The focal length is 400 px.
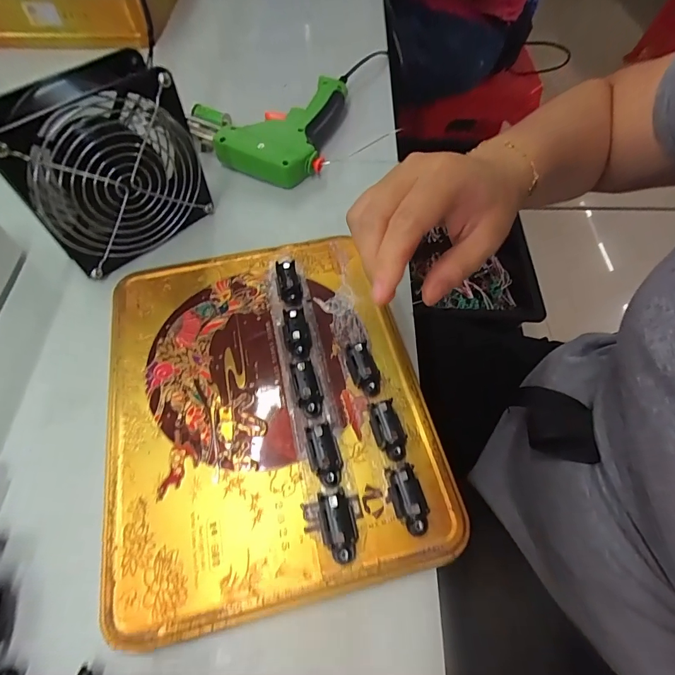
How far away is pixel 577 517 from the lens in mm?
318

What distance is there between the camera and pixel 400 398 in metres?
0.252

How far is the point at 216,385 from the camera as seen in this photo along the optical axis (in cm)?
25.6

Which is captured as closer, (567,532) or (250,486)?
(250,486)

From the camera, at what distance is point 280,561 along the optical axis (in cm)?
20.6

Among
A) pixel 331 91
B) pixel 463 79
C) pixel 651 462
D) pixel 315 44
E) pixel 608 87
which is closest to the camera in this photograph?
pixel 651 462

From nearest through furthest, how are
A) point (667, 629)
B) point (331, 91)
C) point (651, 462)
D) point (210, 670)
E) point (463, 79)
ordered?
point (210, 670)
point (651, 462)
point (667, 629)
point (331, 91)
point (463, 79)

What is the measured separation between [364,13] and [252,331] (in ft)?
2.072

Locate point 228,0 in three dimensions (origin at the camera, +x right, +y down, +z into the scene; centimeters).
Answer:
(-18.4, -56.5, 66.5)

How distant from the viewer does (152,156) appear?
0.927ft

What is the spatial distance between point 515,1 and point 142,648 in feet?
3.765

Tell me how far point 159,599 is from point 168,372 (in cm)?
12.6

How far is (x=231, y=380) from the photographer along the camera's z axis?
25.9cm

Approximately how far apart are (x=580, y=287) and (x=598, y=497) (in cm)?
111.1

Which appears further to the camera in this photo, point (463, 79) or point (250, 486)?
point (463, 79)

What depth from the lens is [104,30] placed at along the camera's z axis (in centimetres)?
49.4

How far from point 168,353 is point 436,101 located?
0.921 metres

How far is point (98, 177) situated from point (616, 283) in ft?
4.697

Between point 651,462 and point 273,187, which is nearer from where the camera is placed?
point 651,462

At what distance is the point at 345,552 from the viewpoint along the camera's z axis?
201 mm

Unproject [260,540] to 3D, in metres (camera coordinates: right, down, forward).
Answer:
(-0.041, 0.108, 0.212)

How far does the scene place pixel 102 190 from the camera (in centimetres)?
27.4

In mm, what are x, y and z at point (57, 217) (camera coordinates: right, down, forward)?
(-190, -81, 269)
